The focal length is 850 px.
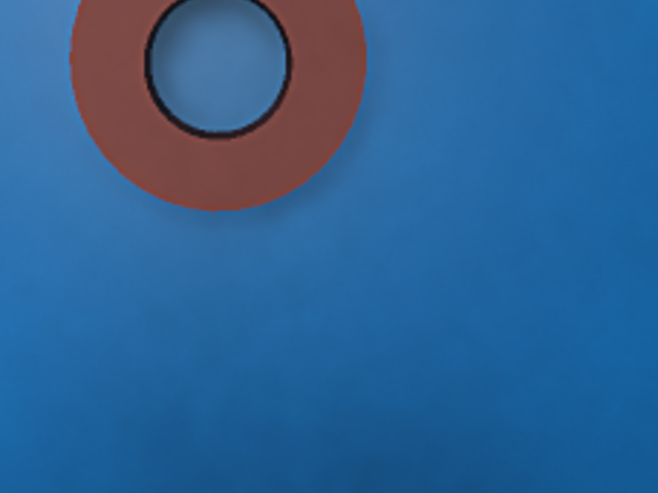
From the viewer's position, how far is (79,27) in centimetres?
17.7

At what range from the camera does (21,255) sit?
205 millimetres

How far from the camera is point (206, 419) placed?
0.723 feet

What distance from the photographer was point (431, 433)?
22.9 centimetres
